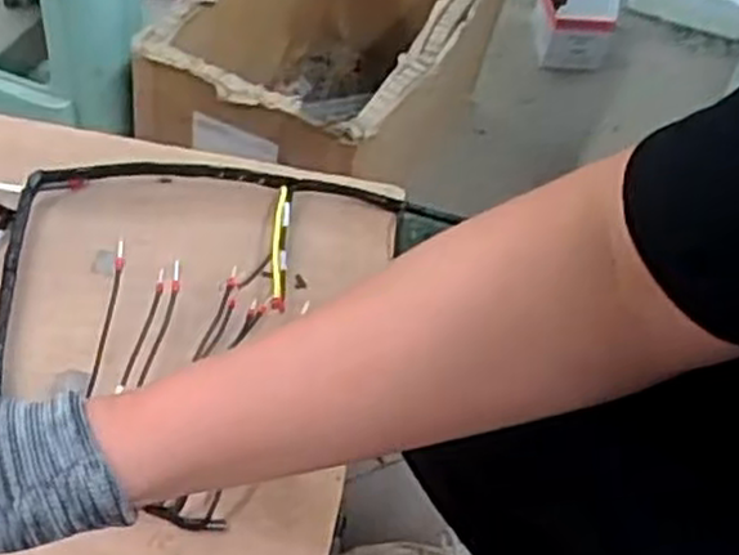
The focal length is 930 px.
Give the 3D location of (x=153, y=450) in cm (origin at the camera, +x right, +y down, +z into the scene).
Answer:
(-8.3, 6.6, 35.0)

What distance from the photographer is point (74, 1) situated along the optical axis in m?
0.94

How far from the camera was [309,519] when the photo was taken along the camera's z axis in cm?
53.9

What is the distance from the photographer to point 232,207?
70.7cm

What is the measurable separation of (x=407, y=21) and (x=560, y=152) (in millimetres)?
266

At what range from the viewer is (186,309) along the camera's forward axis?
63.1cm

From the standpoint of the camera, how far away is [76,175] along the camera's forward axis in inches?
26.85

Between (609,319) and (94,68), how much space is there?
73.1 cm

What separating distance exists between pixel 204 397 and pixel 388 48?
99.2 cm

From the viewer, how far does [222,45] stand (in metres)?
1.12

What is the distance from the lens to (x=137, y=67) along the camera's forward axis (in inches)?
35.09

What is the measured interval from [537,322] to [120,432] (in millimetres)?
169

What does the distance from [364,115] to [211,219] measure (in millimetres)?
234

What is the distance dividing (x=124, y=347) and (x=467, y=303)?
300 mm

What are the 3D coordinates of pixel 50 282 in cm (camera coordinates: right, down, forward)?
(-22.4, 0.2, 63.6)

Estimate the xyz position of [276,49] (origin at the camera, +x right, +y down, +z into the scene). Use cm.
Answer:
(-11.9, -27.6, 119.0)

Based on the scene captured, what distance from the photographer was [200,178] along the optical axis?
704mm

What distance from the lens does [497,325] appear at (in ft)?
1.26
